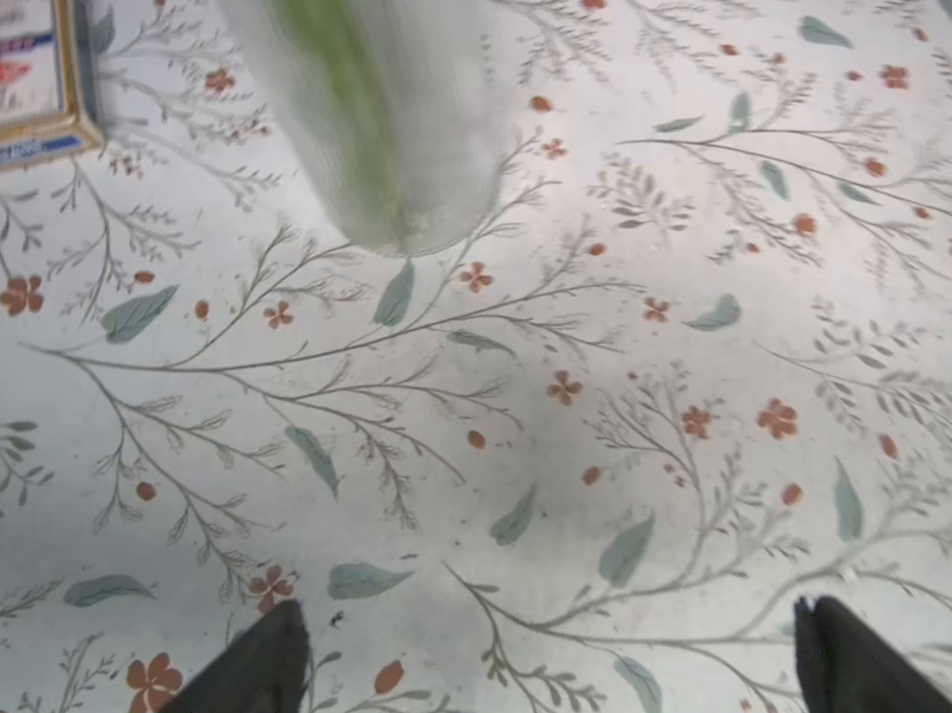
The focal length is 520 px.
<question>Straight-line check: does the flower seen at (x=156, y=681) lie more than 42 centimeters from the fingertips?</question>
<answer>no</answer>
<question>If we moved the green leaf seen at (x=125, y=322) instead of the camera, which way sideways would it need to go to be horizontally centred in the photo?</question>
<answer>right</answer>
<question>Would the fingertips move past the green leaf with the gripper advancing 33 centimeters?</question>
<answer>yes</answer>
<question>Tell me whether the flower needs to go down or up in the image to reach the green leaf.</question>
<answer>up</answer>
